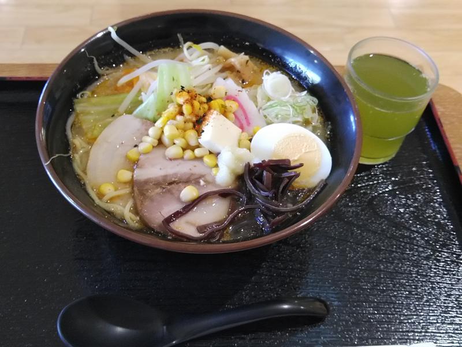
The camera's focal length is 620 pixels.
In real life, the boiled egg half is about 2.1 in long.
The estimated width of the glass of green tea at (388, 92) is 2.2 in.
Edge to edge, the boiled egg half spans 1.5 in.
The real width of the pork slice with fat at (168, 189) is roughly 2.5 in.
